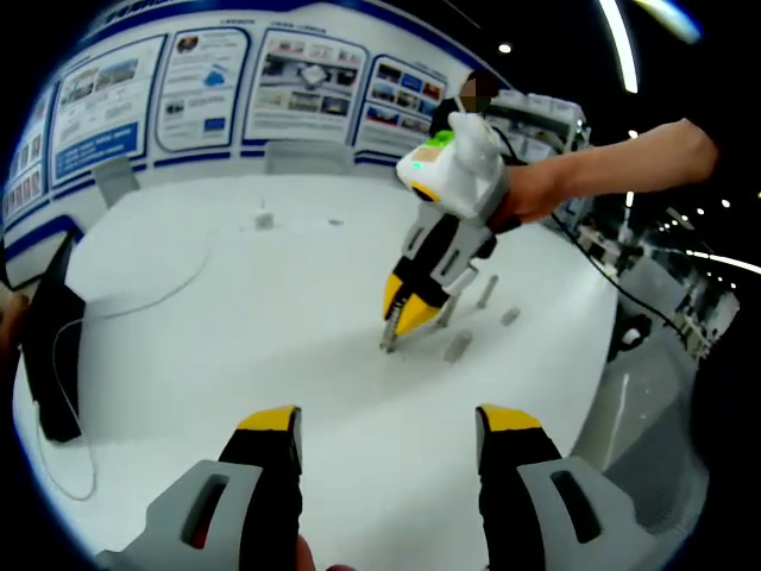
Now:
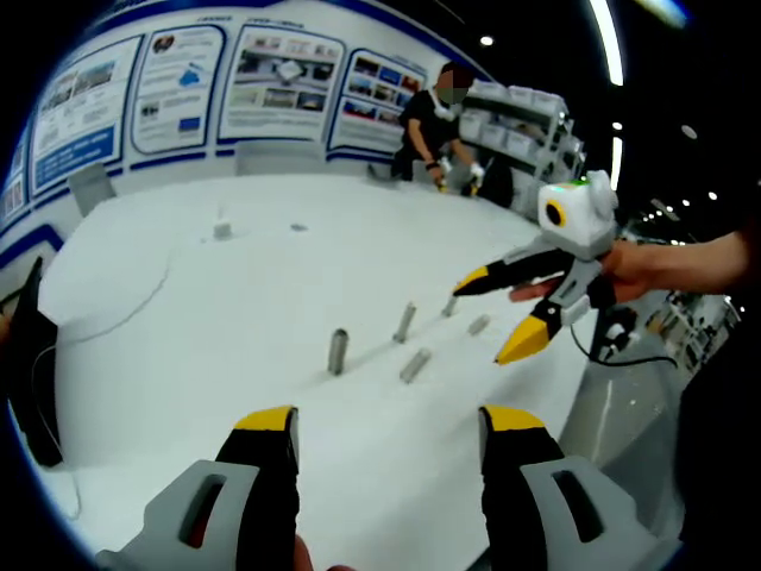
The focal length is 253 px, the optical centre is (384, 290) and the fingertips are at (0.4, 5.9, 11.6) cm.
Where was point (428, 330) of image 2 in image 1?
[462, 321]
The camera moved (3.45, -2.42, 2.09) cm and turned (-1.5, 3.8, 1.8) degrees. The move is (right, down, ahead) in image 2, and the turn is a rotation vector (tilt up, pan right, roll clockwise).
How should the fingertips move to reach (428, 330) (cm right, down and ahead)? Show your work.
In image 1: (462, 321)
Lens distortion: too large to triangulate
Depth by eye: about 34.4 cm
Right of the camera = (x - centre x) * depth / focal length = (428 - 384) * 34.4 / 253 = 6.0 cm
Down from the camera = (y - centre y) * depth / focal length = (330 - 290) * 34.4 / 253 = 5.4 cm
Offset = (right, down, depth) - fingertips = (6.0, 5.4, 34.4) - (0.4, 5.9, 11.6) = (5.6, -0.5, 22.8) cm
Between the fingers? no
